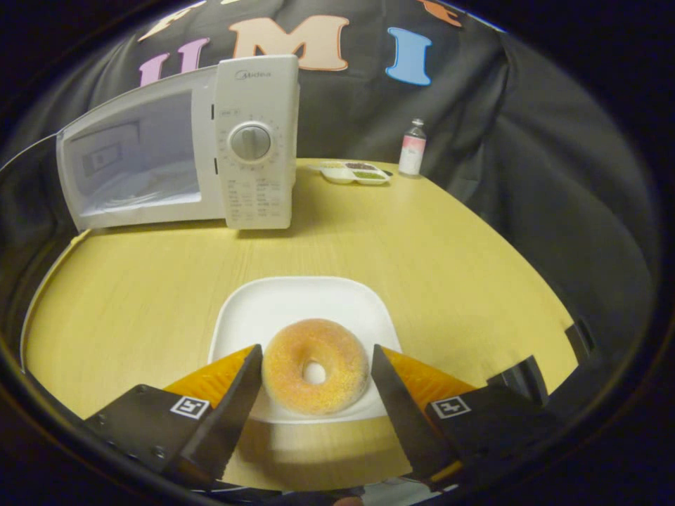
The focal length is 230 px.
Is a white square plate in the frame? yes
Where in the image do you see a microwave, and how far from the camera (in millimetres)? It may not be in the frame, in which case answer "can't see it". column 253, row 140, 183mm
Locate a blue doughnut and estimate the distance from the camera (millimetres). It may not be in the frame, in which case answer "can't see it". can't see it
